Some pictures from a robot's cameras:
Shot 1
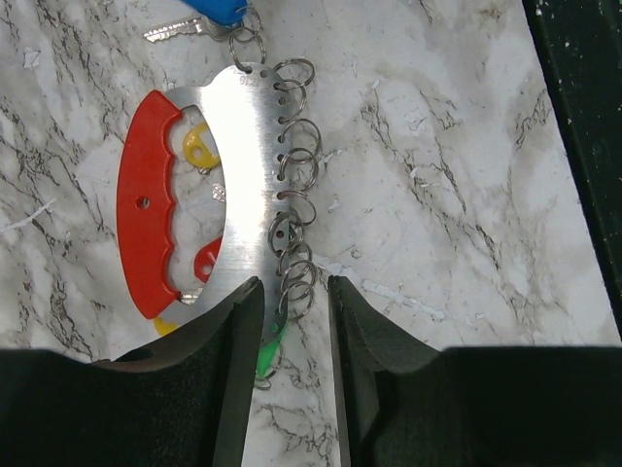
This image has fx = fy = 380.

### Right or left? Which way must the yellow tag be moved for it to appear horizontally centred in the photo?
right

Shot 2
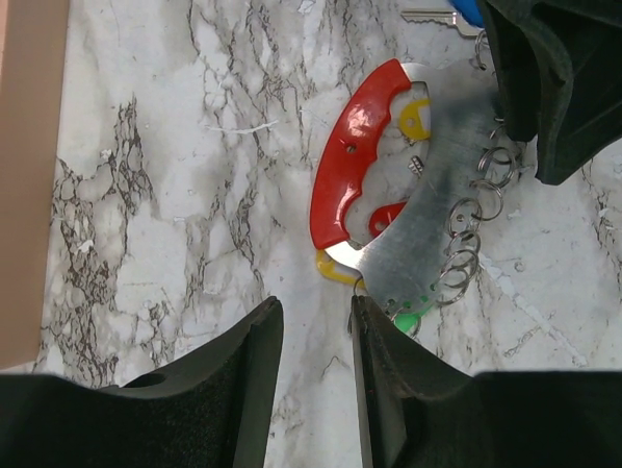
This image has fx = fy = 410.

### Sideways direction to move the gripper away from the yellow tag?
left

